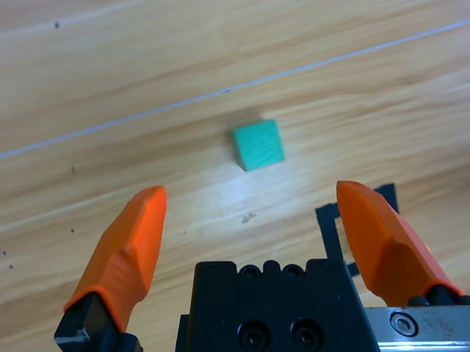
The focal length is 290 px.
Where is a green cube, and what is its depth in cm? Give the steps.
Position in the image: (259, 144)
Edges: (234, 151), (280, 138)
Apparent size = √((280 − 234)² + (151 − 138)²) = 48 px
Real size ≈ 4.6 cm
Depth = focal length × real size / apparent size = 290 × 4.6 / 48 = 27.8 cm
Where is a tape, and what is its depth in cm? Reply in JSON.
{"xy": [328, 219], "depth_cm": 33.9}
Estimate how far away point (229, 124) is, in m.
0.303
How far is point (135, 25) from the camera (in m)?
0.275
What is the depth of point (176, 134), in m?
0.297
